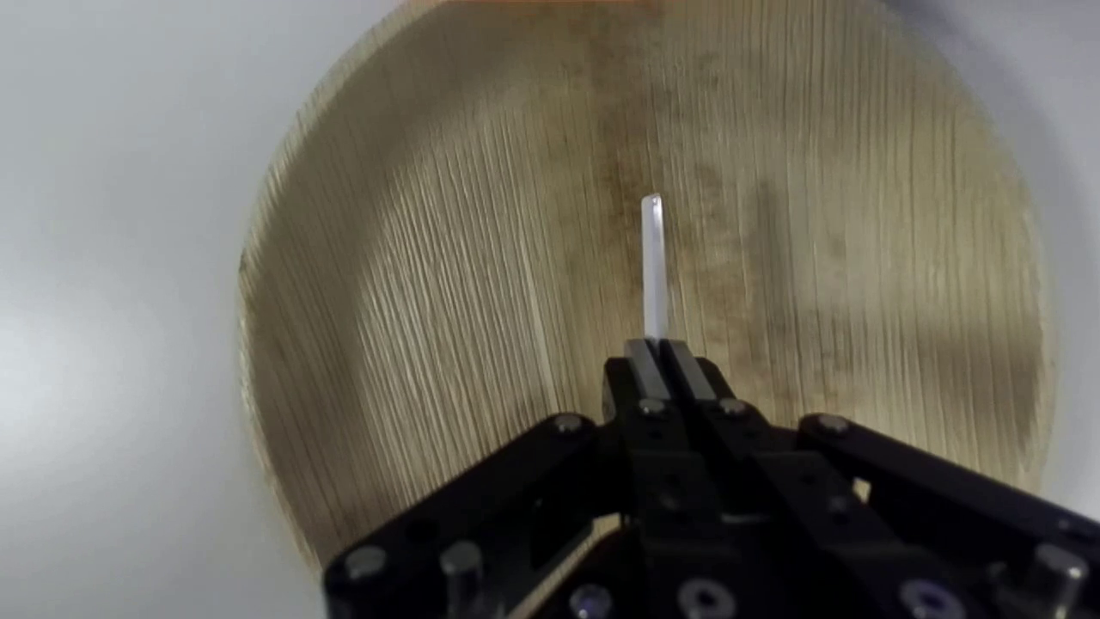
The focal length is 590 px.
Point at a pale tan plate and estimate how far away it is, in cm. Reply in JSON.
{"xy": [441, 263], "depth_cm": 20.8}
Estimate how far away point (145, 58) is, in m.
0.217
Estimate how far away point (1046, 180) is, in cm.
19.5
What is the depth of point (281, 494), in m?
0.195
